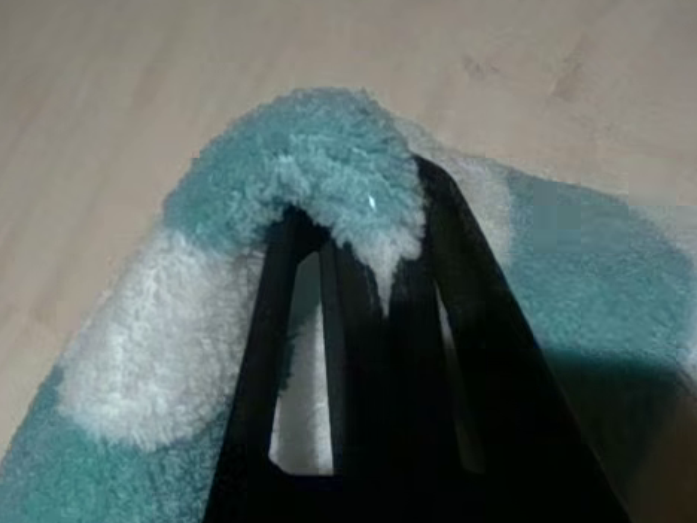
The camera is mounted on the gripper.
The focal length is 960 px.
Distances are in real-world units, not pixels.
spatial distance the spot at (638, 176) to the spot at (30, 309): 7 inches.
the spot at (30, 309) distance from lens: 11 inches.
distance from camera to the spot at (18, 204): 12 inches.
